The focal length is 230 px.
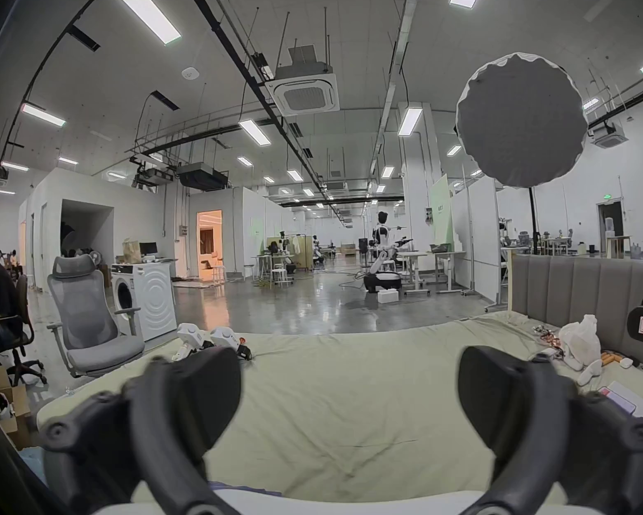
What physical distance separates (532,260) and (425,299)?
2.756 meters

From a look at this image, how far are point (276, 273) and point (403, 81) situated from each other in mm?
6022

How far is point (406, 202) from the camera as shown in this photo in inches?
232.30

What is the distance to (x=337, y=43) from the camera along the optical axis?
11.673 ft

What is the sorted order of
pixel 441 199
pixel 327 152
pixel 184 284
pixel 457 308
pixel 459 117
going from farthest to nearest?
pixel 327 152, pixel 184 284, pixel 441 199, pixel 457 308, pixel 459 117

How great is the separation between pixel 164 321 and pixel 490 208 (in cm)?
427.5

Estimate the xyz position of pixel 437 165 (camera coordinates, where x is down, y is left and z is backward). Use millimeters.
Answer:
(-2525, -3185, -5575)

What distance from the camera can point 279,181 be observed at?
26.308ft

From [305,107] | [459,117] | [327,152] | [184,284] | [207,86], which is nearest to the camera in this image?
[459,117]

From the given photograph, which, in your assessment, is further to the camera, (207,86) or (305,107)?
(207,86)

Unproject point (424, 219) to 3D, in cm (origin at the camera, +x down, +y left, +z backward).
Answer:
(-99.4, -270.3, -567.9)

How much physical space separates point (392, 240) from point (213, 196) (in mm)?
6048

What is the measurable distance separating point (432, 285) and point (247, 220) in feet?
18.773

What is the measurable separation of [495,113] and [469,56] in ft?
15.664

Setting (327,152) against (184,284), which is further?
(327,152)

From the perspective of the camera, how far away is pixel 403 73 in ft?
13.817

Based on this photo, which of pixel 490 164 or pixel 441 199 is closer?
pixel 490 164

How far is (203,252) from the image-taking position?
24.330 feet

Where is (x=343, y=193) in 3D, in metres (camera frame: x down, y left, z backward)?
(-2.251, -0.769, -8.049)

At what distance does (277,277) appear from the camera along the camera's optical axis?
6.145 metres

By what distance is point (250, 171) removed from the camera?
7.878 m

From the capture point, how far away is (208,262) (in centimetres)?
730.8

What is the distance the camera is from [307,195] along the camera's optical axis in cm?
792.8
